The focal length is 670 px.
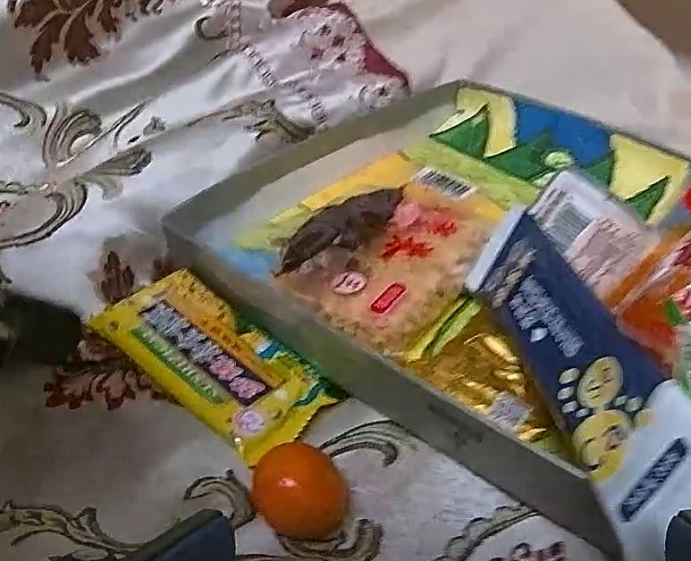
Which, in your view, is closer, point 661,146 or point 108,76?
point 661,146

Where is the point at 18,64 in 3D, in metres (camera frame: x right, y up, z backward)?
(-0.216, 0.143, -0.384)

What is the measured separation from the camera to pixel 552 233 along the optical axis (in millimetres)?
330

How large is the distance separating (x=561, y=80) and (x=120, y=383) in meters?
0.351

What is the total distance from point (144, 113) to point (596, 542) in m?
0.350

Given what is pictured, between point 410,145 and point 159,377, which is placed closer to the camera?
point 159,377

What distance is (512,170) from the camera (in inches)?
15.99

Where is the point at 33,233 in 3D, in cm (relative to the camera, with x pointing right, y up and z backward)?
(-14.7, 2.5, -29.0)

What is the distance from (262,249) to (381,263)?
7.9 cm

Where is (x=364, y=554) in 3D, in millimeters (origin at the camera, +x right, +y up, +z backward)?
(5, -93, -215)

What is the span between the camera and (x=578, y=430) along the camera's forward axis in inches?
7.43

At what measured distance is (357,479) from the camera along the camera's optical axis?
0.238 metres

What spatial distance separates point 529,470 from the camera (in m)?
0.203

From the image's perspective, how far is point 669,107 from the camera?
1.326ft

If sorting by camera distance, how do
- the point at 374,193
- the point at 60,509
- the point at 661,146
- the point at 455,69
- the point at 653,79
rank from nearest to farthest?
1. the point at 60,509
2. the point at 374,193
3. the point at 661,146
4. the point at 653,79
5. the point at 455,69

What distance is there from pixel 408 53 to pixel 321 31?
0.065 m

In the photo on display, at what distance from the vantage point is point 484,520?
22.1cm

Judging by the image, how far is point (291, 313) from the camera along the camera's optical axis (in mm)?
264

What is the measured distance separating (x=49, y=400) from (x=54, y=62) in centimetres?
26.2

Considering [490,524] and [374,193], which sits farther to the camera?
[374,193]

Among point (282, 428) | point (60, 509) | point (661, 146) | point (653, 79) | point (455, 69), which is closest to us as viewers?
point (60, 509)

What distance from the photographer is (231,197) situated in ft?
1.147

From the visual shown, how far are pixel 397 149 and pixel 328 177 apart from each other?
61 millimetres
